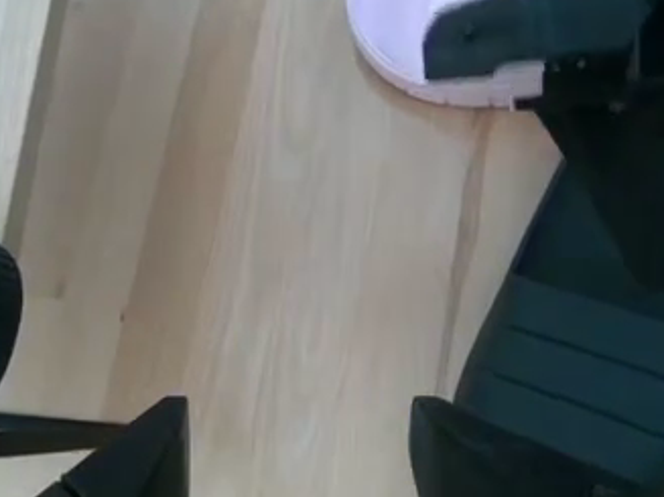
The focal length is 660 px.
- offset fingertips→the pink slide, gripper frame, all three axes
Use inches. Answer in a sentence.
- Getting the fingertips onto the pink slide requires moving 3.3 in right, 3.6 in up and 12.8 in forward.
